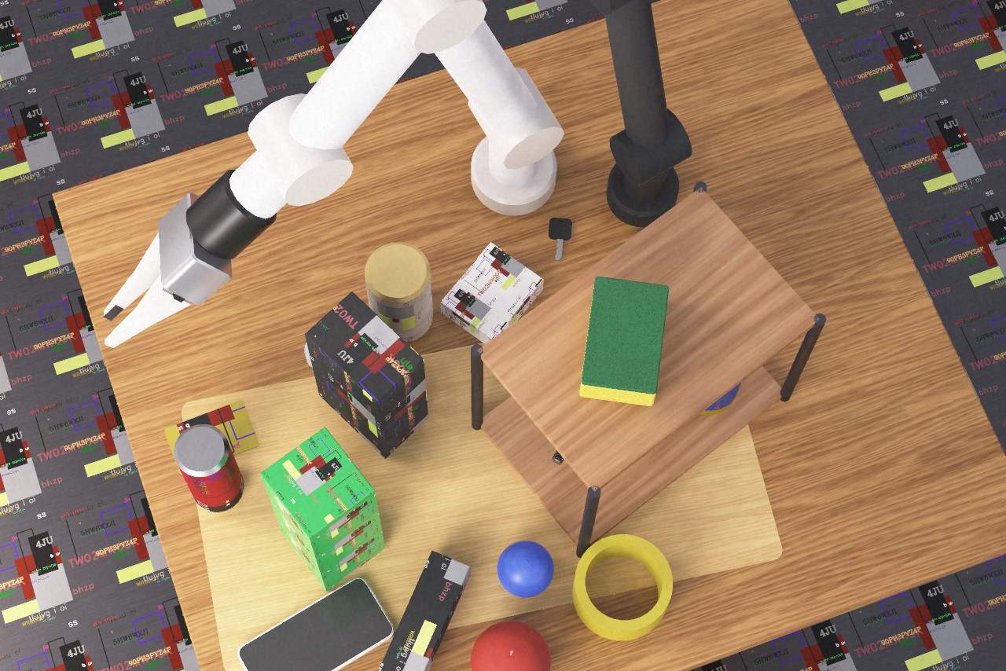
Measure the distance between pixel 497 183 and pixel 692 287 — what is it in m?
0.33

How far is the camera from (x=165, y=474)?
1961 mm

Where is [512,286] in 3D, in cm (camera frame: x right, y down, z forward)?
(0.9, -5.1, 200.6)

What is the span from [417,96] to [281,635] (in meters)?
0.62

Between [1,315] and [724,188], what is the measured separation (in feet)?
4.00

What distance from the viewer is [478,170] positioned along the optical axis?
6.723 ft

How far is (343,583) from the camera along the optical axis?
1.92m

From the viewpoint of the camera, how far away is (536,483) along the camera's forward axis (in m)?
1.95

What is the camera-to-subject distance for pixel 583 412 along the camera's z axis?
69.14 inches

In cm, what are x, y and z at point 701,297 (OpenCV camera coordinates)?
(18.6, -3.6, 179.8)

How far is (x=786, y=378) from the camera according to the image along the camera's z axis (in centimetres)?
195.1

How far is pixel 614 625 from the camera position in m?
1.86

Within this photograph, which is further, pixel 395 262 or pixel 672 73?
pixel 672 73

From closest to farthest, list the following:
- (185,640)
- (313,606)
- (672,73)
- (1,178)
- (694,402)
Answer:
(694,402) → (313,606) → (672,73) → (185,640) → (1,178)

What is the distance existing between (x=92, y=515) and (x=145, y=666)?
0.23 metres

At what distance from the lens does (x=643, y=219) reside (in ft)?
6.70

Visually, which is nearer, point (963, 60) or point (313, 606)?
point (313, 606)
